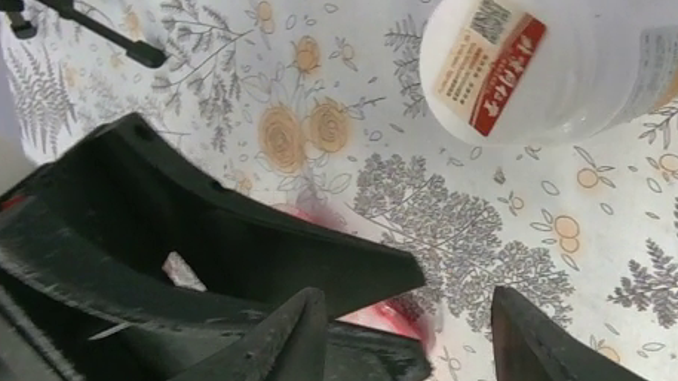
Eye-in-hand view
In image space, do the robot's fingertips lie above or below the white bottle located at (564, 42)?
below
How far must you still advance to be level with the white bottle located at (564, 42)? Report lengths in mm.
43
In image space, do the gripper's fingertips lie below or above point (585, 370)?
above
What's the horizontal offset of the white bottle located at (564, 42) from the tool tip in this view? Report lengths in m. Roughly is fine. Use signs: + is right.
0.04
